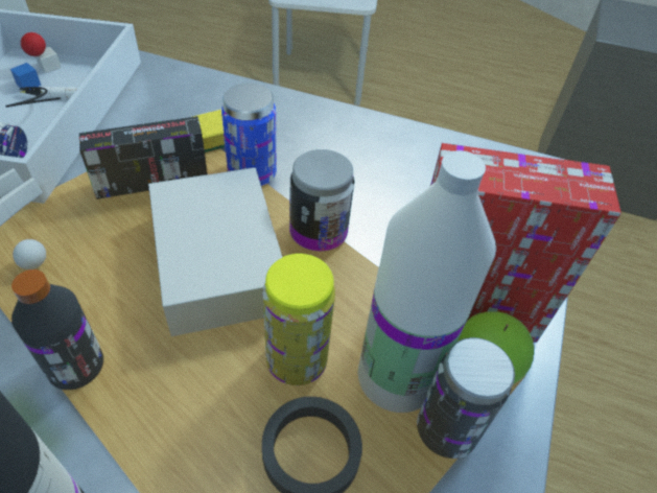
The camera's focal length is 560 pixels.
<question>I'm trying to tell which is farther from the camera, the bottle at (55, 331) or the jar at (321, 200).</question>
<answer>The jar</answer>
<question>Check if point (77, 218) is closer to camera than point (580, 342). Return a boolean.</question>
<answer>True</answer>
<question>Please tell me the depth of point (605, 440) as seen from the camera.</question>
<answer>~63.3 inches</answer>
